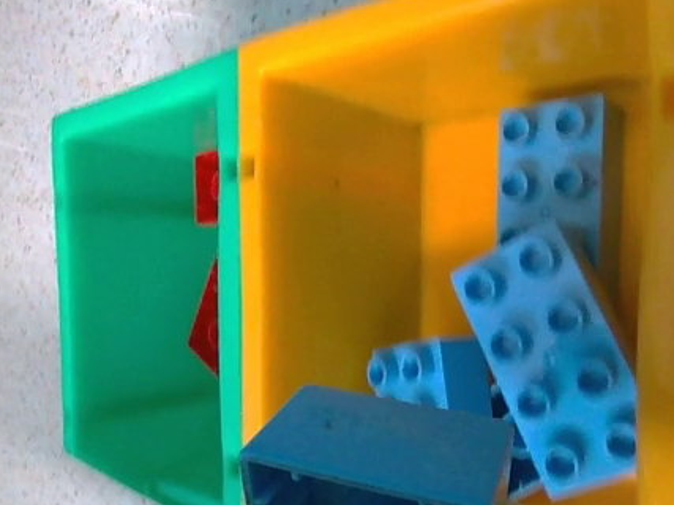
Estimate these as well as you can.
### gripper aperture needed for the long blue lego located at (546, 336) in cm?
3.1 cm.

### wondering how long the long blue lego located at (546, 336) is
In cm, please.
6.3 cm.

### Tell me the distance from the camera to the long blue lego located at (546, 336). In cm, please.
15.5 cm.

### Compute the norm of the vector from the blue brick located at (374, 494) to the red lego located at (202, 341). In cm, please.
21.8 cm.

